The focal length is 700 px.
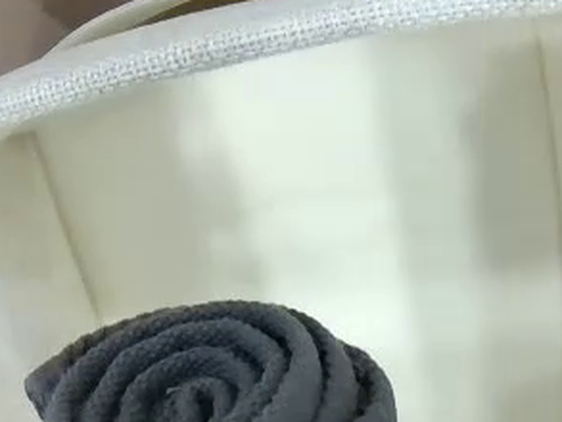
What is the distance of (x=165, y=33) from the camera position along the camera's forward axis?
0.440ft

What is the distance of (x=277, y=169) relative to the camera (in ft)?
0.860

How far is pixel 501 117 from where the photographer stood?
24.4cm

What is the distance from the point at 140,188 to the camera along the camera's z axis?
0.894ft

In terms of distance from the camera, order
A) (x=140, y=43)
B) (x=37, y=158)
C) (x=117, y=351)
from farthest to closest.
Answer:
1. (x=37, y=158)
2. (x=140, y=43)
3. (x=117, y=351)

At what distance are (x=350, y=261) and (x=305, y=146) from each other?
0.049 m

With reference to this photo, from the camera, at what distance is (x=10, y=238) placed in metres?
0.238

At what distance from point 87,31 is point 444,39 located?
13.3 centimetres

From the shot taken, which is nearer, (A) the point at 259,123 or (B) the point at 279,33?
(B) the point at 279,33

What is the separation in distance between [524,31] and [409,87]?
0.153ft

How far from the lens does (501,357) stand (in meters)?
0.275

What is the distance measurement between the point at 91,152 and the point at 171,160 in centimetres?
3.3

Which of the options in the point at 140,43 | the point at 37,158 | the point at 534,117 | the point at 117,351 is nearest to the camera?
the point at 117,351

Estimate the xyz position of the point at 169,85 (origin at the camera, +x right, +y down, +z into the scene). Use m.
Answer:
(-0.041, -0.048, 0.257)

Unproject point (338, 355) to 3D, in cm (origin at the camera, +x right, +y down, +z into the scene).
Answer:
(0.9, 2.2, 10.4)

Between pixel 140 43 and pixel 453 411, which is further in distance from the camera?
pixel 453 411

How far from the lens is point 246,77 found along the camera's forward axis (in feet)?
0.828

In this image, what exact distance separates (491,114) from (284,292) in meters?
0.107

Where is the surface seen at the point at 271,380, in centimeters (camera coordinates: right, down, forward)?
(-0.1, 2.4, 9.7)

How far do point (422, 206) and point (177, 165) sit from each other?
0.311 ft

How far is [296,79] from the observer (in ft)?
0.821

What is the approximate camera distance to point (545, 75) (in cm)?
23.7

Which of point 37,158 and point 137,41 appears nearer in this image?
point 137,41
